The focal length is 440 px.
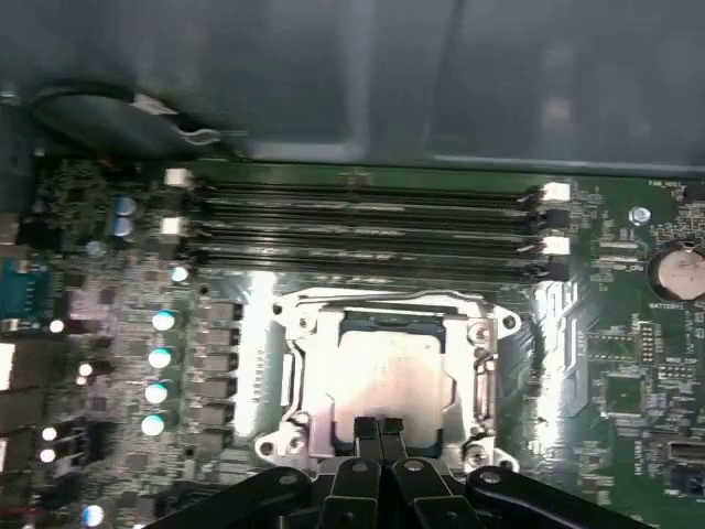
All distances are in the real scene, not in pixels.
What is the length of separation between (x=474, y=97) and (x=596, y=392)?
123mm

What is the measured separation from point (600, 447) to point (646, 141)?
11.6 cm

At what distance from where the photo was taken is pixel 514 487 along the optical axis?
10.4 centimetres

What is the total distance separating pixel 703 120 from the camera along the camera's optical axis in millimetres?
135

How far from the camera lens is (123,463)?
177 mm

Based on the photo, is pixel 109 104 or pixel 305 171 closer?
pixel 109 104

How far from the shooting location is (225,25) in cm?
10.6

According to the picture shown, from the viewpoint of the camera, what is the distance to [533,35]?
0.332ft

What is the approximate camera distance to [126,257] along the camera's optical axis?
0.187 meters

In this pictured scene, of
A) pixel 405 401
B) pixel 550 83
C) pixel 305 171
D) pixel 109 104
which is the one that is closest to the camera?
pixel 550 83

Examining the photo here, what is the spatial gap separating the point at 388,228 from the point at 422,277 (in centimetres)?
2.4

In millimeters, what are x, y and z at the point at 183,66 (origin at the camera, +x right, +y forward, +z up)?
(-49, 127, 59)

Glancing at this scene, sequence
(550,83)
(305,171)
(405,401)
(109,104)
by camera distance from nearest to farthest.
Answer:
(550,83) < (109,104) < (405,401) < (305,171)

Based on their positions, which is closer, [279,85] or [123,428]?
[279,85]

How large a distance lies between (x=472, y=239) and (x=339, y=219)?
55 millimetres

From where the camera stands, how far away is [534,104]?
0.433 feet

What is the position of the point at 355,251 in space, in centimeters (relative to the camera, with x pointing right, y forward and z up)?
(0.2, 18.1, 0.7)

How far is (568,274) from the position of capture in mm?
160

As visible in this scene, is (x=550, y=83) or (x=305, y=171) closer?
(x=550, y=83)

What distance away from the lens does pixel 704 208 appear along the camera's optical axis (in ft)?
0.578

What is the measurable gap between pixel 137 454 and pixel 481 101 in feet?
0.608

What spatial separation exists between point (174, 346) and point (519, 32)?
163 millimetres

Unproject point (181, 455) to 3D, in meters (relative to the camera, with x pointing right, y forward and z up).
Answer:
(-0.068, 0.176, -0.076)
